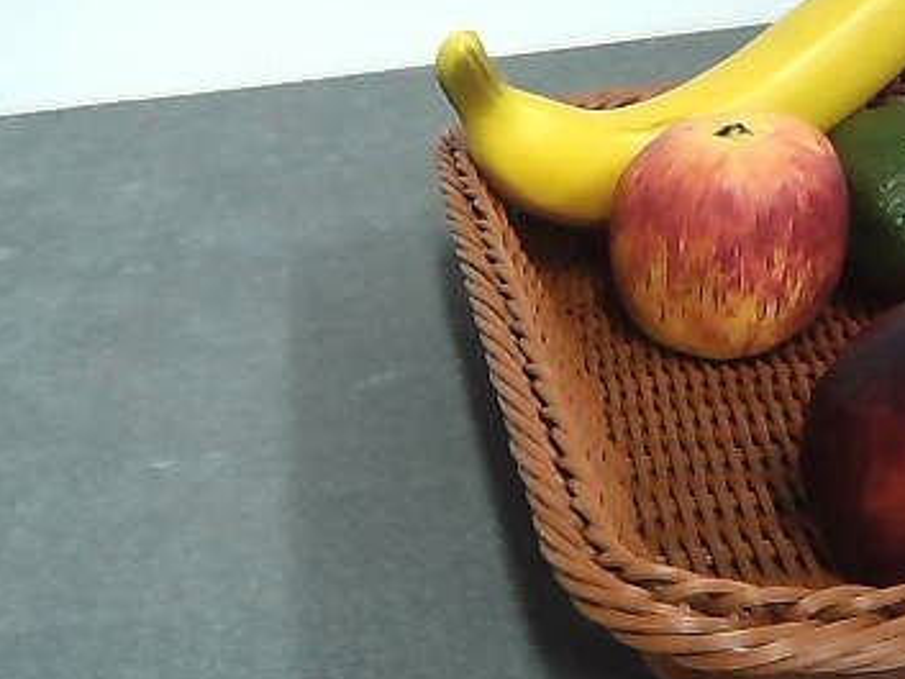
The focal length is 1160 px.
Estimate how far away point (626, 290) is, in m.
0.370
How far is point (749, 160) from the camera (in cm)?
33.4
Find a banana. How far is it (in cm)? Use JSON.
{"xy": [557, 157], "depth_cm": 38.2}
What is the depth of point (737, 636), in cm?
20.4
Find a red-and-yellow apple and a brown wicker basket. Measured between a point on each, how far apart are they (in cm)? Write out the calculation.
Red-and-yellow apple: pixel (729, 208), depth ≈ 33.2 cm
Brown wicker basket: pixel (655, 454), depth ≈ 33.1 cm
Gap across the image ≈ 7.3 cm
Depth gap = 33.2 - 33.1 = 0.1 cm
Straight-line distance = √(gap across the image² + depth gap²) = √(7.3² + 0.1²) = 7.3 cm
